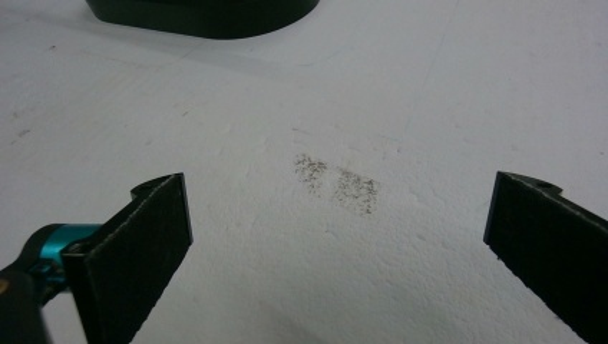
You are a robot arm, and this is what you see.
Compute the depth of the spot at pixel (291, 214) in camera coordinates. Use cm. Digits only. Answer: 16.1
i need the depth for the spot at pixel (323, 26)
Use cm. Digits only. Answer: 28.0
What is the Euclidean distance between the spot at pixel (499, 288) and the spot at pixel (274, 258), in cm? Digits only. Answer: 9.6
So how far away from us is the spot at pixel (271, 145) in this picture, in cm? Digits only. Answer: 19.3
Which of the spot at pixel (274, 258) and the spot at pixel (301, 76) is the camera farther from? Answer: spot at pixel (301, 76)
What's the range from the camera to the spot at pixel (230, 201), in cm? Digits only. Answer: 17.0
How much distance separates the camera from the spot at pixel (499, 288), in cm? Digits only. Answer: 12.7
